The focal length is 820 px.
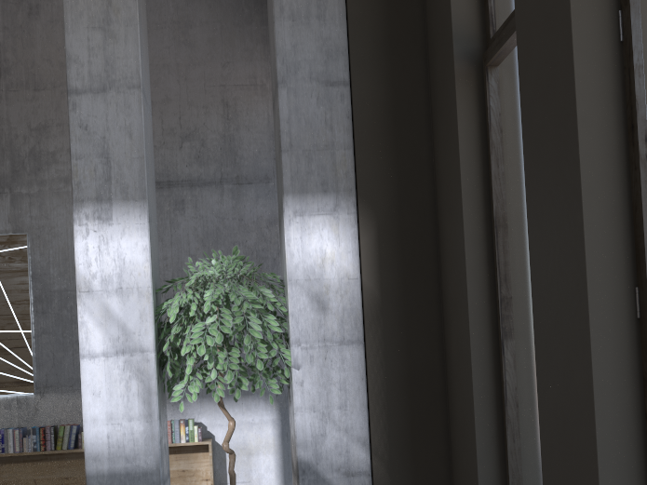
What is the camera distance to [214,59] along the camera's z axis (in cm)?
814

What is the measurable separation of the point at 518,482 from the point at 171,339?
198 centimetres

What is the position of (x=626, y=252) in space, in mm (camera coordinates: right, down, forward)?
(996, 38, 2740)

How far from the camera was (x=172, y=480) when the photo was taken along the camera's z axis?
24.7 feet

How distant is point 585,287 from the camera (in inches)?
107

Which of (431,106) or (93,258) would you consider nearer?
(93,258)

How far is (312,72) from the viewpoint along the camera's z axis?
4669 millimetres

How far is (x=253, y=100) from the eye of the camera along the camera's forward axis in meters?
8.12

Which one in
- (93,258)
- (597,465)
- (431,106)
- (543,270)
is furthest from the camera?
(431,106)

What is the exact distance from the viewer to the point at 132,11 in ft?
15.1

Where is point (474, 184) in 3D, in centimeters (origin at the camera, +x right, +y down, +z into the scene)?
(75, -28, 415)

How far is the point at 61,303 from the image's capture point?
25.1 ft

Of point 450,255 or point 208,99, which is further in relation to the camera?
point 208,99

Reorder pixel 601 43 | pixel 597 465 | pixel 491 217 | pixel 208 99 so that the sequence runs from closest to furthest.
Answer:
pixel 597 465 → pixel 601 43 → pixel 491 217 → pixel 208 99

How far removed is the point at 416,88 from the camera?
4.72 metres

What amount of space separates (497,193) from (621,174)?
1.32m

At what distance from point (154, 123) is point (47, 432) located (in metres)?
3.09

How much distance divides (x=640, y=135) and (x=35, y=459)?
6.44 meters

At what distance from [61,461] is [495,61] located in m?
5.51

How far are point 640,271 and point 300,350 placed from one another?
2148 millimetres

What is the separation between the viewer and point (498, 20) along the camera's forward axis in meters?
4.17

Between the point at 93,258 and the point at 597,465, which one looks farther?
the point at 93,258

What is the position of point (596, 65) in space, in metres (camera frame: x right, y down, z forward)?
(0.90, -0.57, 2.82)
